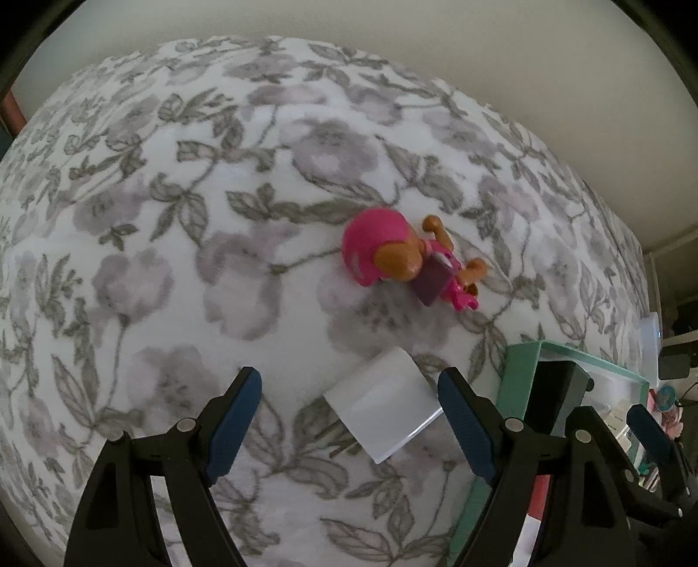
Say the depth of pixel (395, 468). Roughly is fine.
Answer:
~0.13 m
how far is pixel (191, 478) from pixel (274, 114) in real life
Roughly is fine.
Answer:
~0.22 m
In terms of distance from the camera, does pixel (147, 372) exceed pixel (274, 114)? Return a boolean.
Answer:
False
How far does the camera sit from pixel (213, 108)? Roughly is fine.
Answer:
~0.16 m
